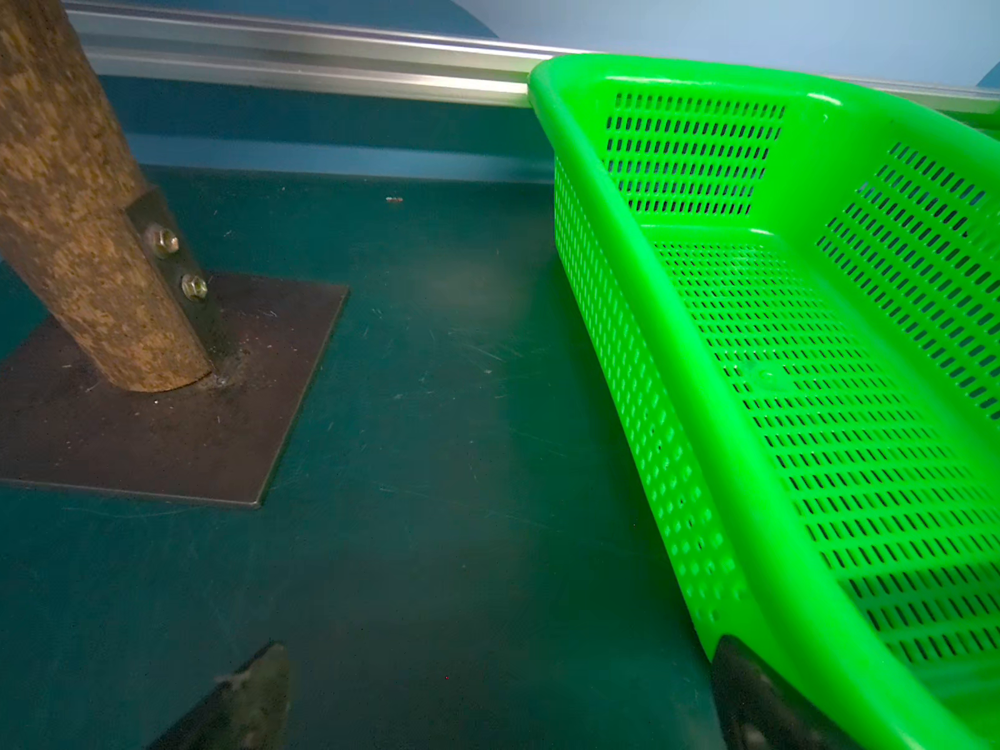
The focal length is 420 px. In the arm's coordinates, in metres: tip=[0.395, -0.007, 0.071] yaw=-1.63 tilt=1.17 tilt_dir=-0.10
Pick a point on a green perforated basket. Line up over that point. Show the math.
Green perforated basket: pixel (840, 277)
Going straight down, the gripper lands at: (484, 687)
Gap right in the image ≈ 0.250 m
Gap up in the image ≈ 0.237 m
Image right, in the arm's axes = (cos(yaw), sin(yaw)) = (cos(-1.63), sin(-1.63)) = (-0.059, -0.998)
Image up, in the arm's axes = (-sin(yaw), cos(yaw)) = (0.998, -0.059)
Move = gap right × image right + gap up × image up = 0.250 × (-0.059, -0.998) + 0.237 × (0.998, -0.059) = (0.222, -0.263) m
New position = tip + move = (0.395, -0.007) + (0.222, -0.263) = (0.617, -0.270) m
Distance to move = √(0.222² + (-0.263)²) = 0.344 m
Lined up already (within 0.02 m)? 0.344 ≥ 0.02, so no
